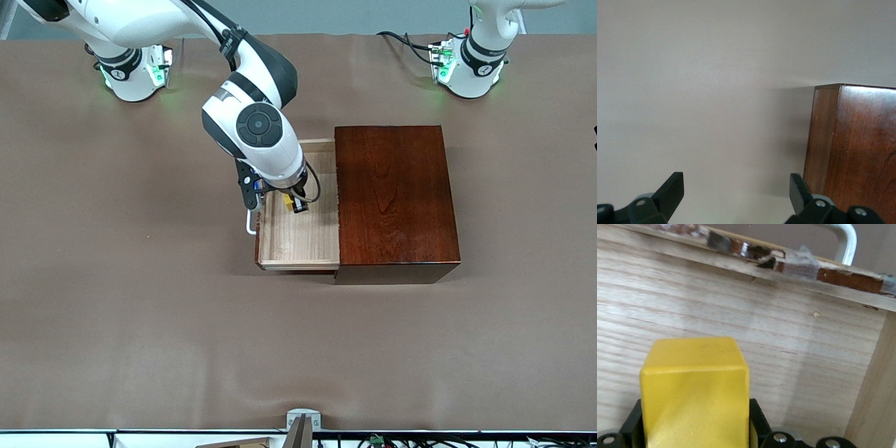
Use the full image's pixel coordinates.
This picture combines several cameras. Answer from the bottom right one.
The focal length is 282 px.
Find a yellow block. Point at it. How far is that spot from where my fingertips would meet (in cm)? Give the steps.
Where the fingertips would meet: at (697, 411), depth ≈ 16.4 cm
Yellow block: at (693, 410), depth ≈ 12.3 cm
Ahead = object depth - fingertip depth = 12.3 - 16.4 = -4.1 cm
Right of the fingertips ≈ 0.1 cm
Down from the fingertips ≈ -1.5 cm
Total distance = sqrt(ahead^2 + right^2 + down^2) = sqrt((-4.1)^2 + 0.1^2 + (-1.5)^2) = 4.4 cm
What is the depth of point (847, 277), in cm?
15.7
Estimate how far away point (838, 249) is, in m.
0.200
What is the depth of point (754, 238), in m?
0.323
